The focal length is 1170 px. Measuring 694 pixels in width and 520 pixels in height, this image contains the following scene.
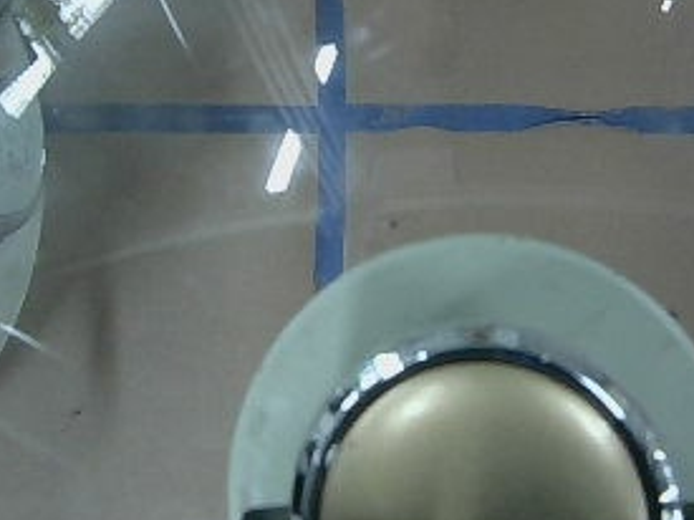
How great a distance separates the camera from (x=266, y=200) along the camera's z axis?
41.3 cm

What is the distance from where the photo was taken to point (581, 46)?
1.329 ft

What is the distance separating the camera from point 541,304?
0.532 ft

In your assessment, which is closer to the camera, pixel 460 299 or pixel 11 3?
pixel 460 299

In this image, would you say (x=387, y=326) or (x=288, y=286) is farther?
(x=288, y=286)

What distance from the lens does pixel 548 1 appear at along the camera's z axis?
401 millimetres

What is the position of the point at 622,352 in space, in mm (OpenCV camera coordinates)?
(38, 13, 162)

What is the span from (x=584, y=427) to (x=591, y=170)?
28.2cm

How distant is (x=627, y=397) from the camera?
14.7 centimetres

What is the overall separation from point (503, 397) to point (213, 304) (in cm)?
28.7

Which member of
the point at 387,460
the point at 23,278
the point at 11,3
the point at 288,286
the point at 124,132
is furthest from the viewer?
the point at 288,286

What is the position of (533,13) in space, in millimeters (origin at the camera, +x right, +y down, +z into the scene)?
(65, -86, 402)

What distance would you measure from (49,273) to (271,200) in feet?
0.258

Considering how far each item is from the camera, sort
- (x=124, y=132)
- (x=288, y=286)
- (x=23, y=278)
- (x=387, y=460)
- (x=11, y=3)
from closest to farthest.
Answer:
(x=387, y=460), (x=11, y=3), (x=23, y=278), (x=124, y=132), (x=288, y=286)

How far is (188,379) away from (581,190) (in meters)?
0.156

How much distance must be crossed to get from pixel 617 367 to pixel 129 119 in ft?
0.867

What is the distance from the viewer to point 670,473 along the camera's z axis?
14.6 centimetres

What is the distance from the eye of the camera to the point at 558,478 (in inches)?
5.65

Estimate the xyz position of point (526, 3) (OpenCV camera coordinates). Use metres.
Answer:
(0.062, -0.089, 0.401)

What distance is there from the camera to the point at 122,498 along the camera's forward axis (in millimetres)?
416

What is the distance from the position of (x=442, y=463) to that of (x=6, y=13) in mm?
118

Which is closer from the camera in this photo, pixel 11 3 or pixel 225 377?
pixel 11 3

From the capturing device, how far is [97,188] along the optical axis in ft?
1.309
